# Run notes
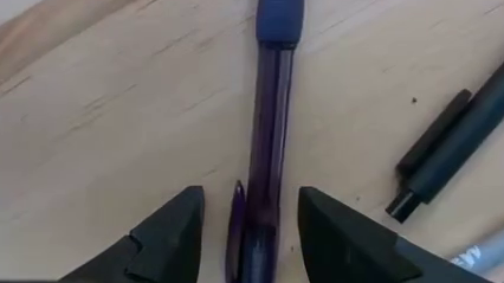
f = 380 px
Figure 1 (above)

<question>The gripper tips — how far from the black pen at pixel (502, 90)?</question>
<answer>7.1 cm</answer>
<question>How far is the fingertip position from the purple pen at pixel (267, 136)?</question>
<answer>2.5 cm</answer>
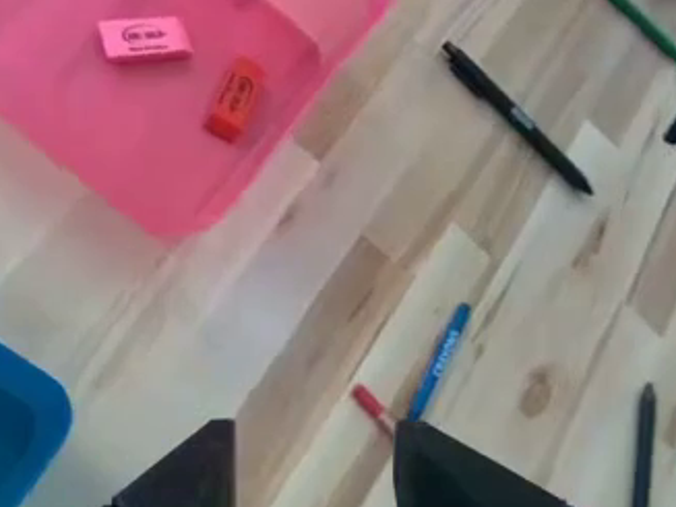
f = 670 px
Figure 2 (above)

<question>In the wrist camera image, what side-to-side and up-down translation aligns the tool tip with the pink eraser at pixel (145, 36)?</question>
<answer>left: 7.8 cm, then up: 8.6 cm</answer>
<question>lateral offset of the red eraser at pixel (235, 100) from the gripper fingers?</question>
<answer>left: 2.9 cm</answer>
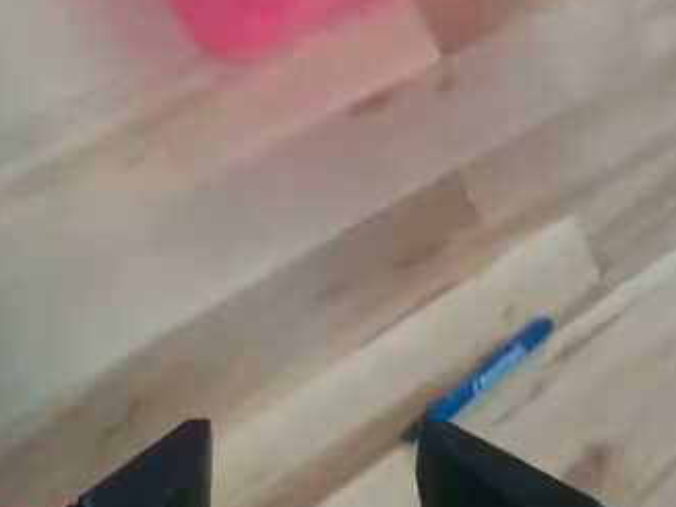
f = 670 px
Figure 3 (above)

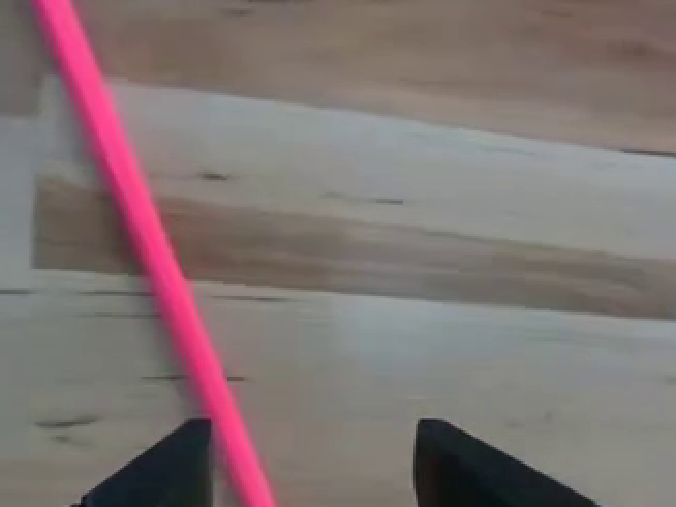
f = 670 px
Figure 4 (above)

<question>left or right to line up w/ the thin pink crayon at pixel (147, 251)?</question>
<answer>left</answer>
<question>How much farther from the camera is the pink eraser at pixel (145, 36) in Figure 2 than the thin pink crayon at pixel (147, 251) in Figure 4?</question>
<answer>21.5 cm</answer>
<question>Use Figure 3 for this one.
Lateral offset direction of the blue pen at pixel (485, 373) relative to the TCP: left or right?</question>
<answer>right</answer>
